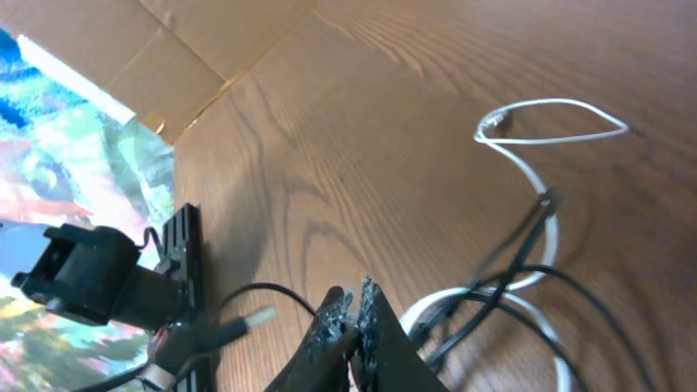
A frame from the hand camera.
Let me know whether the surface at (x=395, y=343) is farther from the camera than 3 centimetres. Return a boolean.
true

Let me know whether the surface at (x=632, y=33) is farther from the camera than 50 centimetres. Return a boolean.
false

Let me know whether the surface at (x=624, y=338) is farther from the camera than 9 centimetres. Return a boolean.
true

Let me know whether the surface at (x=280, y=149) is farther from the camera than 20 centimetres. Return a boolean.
true

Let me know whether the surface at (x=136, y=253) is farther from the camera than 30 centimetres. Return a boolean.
true

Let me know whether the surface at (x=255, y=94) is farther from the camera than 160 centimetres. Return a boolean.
false

